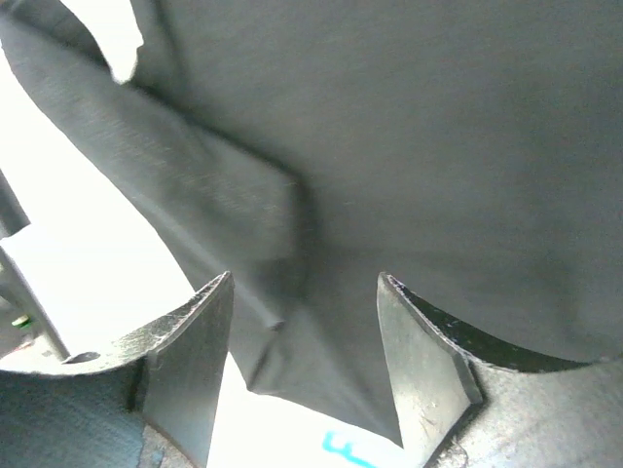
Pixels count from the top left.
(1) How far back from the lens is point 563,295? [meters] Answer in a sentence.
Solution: From where the picture was taken, point 563,295 is about 0.168 meters away.
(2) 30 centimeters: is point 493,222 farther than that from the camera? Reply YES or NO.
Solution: NO
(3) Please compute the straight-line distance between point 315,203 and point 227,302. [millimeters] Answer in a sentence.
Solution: Going straight from point 315,203 to point 227,302 covers 69 millimeters.
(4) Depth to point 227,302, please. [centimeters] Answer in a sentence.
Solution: The depth of point 227,302 is 14.0 centimeters.
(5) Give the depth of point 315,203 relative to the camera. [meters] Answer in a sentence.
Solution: Measured from the camera, point 315,203 is 0.185 meters away.
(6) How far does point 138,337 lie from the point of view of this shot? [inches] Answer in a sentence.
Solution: The distance from the camera to point 138,337 is 3.5 inches.
